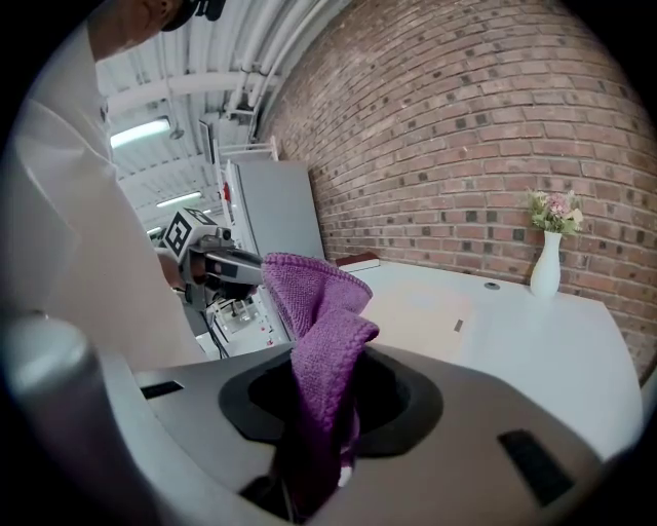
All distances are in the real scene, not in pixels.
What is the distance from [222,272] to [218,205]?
5194mm

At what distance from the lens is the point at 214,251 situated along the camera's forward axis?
0.679ft

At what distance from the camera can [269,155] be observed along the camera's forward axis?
5.020ft

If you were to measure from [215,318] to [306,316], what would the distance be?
5.986ft

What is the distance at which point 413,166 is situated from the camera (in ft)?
1.940

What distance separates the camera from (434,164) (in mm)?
514

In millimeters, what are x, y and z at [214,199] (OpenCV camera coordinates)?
(-3426, -1910, 3779)

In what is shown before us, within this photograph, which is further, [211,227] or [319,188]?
[319,188]

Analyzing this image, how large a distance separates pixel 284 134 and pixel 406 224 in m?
1.638

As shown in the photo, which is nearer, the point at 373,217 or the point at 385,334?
the point at 385,334

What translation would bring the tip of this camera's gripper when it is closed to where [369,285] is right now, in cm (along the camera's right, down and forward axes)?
(17.6, 3.7, 54.1)

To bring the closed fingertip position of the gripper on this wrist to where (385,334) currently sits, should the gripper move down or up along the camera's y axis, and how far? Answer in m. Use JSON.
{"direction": "down", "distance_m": 0.126}

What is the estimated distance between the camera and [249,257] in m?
0.262

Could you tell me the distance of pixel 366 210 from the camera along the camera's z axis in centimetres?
90.1

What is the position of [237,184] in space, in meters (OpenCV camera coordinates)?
(-0.603, -0.524, 0.865)

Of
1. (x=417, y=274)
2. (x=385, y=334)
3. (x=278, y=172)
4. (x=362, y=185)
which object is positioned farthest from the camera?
(x=278, y=172)

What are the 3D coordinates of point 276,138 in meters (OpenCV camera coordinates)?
(-0.654, -1.561, 1.552)

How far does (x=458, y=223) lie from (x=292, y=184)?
1.093 meters

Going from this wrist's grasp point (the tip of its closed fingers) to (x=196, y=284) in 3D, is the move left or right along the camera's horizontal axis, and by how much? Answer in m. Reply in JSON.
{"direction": "left", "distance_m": 0.192}

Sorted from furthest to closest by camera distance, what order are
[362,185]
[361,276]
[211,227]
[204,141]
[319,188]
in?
[204,141] > [319,188] > [362,185] > [361,276] > [211,227]

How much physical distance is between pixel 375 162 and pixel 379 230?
1.259ft

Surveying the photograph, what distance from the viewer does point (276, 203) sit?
1.042 meters

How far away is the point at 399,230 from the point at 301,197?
786 mm

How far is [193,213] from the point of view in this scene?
0.663ft

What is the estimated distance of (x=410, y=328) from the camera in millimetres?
360

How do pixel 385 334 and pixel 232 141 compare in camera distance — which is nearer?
pixel 385 334

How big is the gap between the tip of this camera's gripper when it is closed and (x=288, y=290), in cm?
5.0
